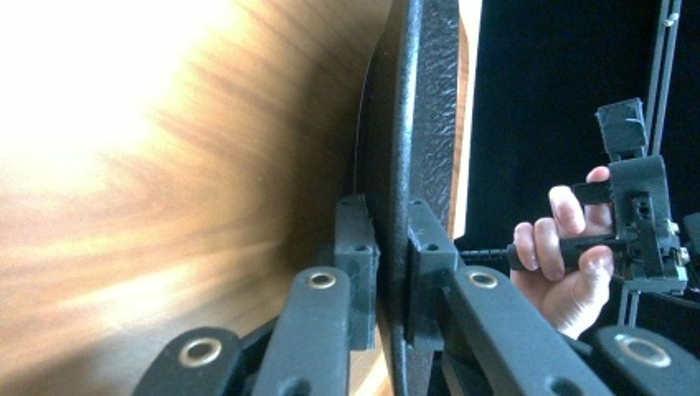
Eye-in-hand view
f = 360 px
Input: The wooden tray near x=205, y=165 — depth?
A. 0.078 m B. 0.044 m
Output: A
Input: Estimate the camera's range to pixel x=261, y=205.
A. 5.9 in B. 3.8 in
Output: B
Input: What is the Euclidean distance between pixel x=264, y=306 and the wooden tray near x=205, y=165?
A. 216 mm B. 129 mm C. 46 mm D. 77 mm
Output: C
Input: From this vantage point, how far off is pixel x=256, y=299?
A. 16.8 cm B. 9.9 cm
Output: B
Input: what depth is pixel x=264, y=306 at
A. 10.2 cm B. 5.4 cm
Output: A
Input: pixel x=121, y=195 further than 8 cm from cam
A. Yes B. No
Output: B
